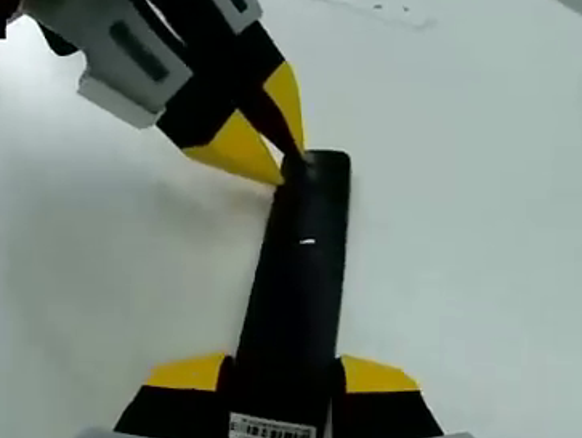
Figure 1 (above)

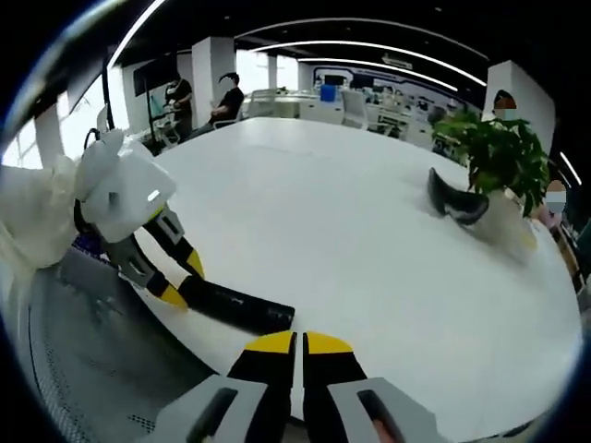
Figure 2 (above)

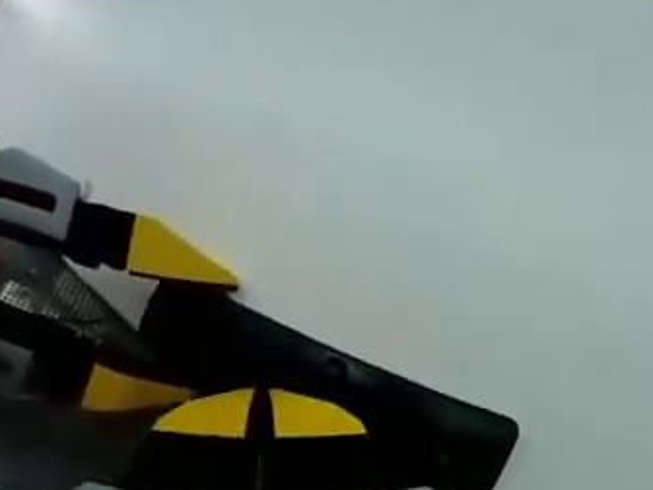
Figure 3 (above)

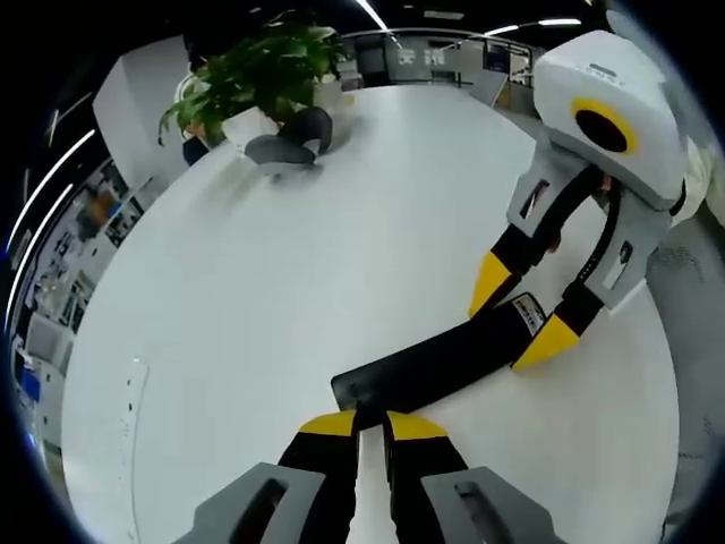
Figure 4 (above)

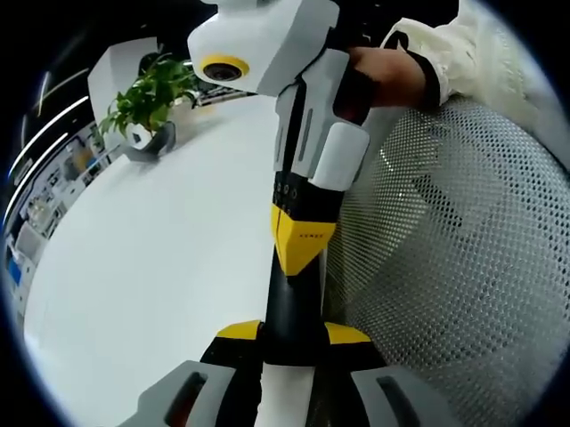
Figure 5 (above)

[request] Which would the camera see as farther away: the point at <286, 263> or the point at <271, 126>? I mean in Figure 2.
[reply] point at <271, 126>
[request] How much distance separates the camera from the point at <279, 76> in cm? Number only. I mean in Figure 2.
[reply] 412.9
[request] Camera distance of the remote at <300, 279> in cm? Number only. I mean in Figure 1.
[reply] 13.5
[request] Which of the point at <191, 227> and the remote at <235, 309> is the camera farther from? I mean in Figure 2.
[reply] point at <191, 227>
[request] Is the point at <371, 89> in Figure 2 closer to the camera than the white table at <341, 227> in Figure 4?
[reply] Nope.
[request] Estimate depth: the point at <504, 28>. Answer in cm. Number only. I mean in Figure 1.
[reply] 33.1
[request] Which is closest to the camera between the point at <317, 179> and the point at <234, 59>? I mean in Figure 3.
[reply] point at <317, 179>
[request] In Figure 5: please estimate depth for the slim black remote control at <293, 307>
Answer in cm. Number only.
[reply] 10.7
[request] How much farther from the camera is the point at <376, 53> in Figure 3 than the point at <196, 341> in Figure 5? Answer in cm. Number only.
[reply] 7.0
